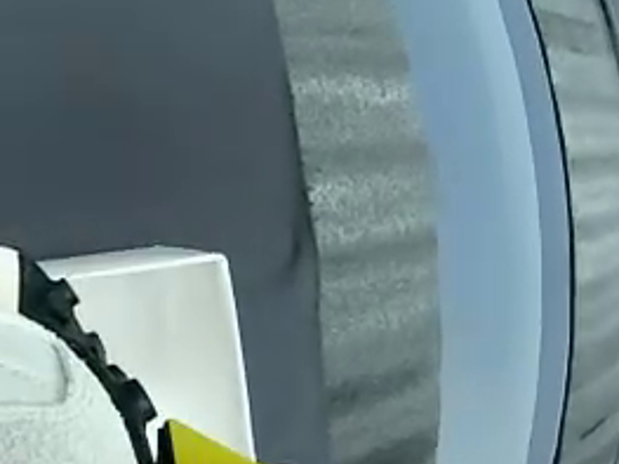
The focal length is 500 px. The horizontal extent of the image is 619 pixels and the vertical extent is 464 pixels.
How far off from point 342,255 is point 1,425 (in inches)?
12.88

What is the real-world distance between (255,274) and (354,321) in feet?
0.309

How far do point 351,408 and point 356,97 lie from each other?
246 millimetres

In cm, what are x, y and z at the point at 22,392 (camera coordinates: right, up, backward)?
(-4.6, -2.8, -6.9)

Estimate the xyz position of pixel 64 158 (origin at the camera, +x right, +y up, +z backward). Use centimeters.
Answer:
(-15.4, 4.8, -28.8)

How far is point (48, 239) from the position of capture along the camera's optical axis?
11.11 inches

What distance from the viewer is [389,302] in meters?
0.405

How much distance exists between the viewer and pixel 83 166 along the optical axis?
0.964 feet

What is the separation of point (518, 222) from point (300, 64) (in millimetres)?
408

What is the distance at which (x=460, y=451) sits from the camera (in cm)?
75.3

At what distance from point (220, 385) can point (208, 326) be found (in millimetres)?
25

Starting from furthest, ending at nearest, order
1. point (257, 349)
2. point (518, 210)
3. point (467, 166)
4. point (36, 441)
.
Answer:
point (467, 166) → point (518, 210) → point (257, 349) → point (36, 441)

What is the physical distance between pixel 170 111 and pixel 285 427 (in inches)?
9.72

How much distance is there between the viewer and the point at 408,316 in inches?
16.36

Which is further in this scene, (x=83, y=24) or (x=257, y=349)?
(x=257, y=349)

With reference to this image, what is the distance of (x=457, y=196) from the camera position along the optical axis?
732mm

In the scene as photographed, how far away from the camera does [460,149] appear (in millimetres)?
712

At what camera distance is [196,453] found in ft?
0.323

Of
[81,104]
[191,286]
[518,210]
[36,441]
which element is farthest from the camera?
[518,210]

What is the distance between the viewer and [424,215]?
0.421 metres

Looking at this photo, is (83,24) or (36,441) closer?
(36,441)

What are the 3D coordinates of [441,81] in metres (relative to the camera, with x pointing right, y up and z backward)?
(0.212, 0.219, -0.716)

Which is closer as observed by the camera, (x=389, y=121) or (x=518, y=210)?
(x=389, y=121)
